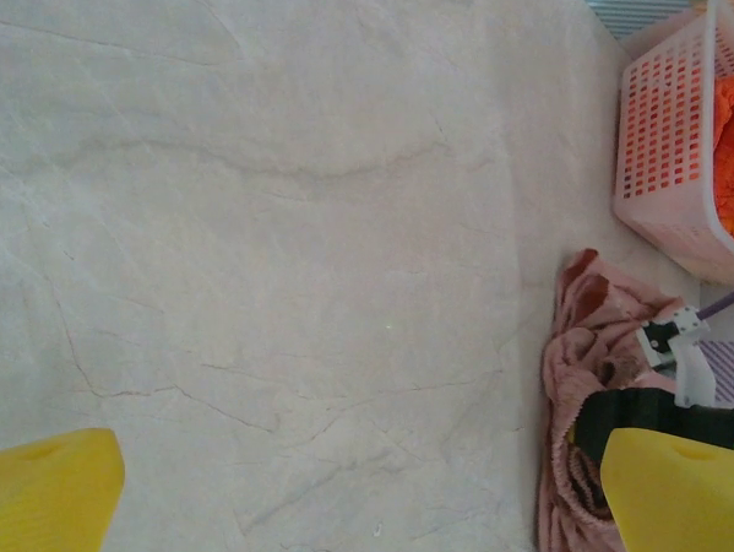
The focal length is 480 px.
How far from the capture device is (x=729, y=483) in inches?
2.73

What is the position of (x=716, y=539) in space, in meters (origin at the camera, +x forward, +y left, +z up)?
(0.067, -0.048, -0.036)

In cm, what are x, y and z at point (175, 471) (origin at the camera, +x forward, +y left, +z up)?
(22.6, 9.1, -9.3)

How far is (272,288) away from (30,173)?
0.123m

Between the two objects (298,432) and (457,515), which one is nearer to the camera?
(298,432)

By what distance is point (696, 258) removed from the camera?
22.88 inches

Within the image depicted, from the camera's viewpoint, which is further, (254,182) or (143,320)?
(254,182)

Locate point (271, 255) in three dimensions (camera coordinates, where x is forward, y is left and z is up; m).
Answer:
(0.265, 0.053, 0.011)

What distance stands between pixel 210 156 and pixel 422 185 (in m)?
0.157

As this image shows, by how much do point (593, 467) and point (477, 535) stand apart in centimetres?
11.7

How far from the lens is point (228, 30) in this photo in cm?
25.6

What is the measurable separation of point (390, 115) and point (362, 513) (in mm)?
259

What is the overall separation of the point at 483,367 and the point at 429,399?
6.5 cm

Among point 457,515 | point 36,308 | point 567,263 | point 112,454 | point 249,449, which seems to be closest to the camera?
point 112,454

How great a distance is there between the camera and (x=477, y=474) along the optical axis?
0.368 m

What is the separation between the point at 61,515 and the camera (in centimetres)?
7.6

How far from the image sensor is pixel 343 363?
0.293 m

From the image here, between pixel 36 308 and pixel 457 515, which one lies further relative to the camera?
pixel 457 515

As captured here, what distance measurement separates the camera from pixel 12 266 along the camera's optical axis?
18.9cm

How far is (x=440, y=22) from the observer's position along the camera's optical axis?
1.215 feet

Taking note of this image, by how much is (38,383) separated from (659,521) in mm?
215

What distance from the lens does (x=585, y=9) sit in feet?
1.742

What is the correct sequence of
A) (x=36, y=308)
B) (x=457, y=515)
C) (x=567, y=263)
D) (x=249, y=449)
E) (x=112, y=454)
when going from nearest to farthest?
1. (x=112, y=454)
2. (x=36, y=308)
3. (x=249, y=449)
4. (x=457, y=515)
5. (x=567, y=263)
